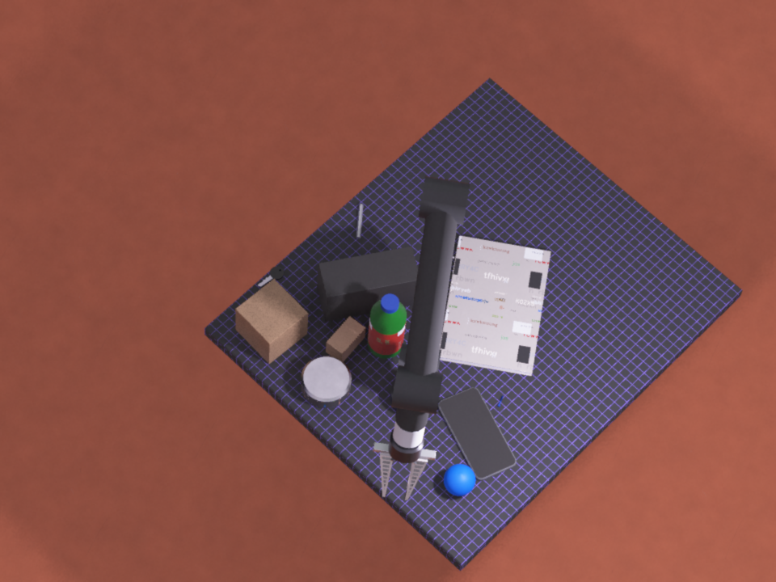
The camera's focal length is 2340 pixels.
Prompt: In three-dimensional space, how far apart are the ball located at column 459, row 479 and the bottle located at column 386, row 326?
A. 0.13 m
B. 1.22 m
C. 0.59 m
D. 0.28 m
Response: D

Prompt: Determine the distance from the book located at column 495, row 305 to the can located at column 326, row 381.
A. 0.33 m
B. 0.15 m
C. 0.07 m
Response: A

Prompt: Would you say the ball located at column 459, row 479 lies more than 8 m from where the camera is?
A. No
B. Yes
Response: A

